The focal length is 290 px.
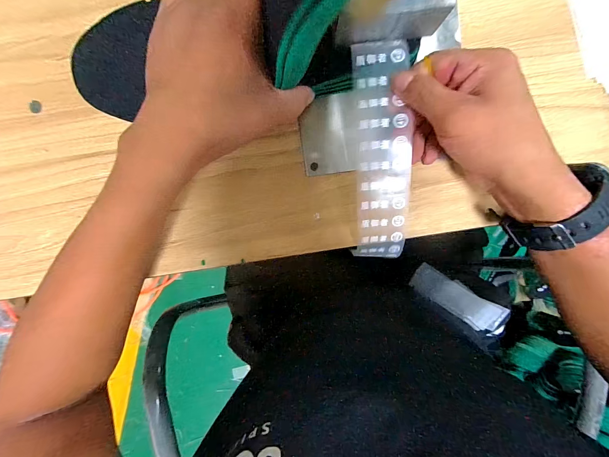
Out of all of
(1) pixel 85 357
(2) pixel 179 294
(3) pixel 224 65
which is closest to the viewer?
(3) pixel 224 65

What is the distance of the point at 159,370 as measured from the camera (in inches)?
14.36

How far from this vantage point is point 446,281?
1.427ft

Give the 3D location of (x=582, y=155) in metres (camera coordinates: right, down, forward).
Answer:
(0.239, -0.062, 0.248)

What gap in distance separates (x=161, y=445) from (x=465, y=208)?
0.425 meters

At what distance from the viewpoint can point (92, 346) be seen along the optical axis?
21.5cm

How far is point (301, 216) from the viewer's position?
0.259 m

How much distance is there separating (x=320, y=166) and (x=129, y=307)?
19.0 cm

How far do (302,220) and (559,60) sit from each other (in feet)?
0.838

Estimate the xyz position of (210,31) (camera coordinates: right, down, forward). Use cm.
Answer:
(-5.1, -10.8, 15.8)

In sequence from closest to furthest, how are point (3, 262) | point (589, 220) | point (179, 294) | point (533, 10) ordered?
point (589, 220), point (533, 10), point (3, 262), point (179, 294)

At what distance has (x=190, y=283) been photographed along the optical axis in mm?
1083

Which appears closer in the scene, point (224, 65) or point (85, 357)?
point (224, 65)

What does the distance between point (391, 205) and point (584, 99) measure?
190mm

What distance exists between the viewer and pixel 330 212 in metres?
0.256

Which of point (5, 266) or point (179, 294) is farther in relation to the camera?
point (179, 294)

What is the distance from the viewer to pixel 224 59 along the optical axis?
0.160 m

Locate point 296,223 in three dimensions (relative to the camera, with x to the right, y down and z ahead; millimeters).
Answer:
(-7, -5, 259)

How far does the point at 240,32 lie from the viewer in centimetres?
15.9

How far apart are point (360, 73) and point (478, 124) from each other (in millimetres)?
96

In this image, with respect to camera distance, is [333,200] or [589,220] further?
[333,200]

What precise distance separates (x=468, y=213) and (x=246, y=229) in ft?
0.650

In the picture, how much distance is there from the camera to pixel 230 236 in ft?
0.855
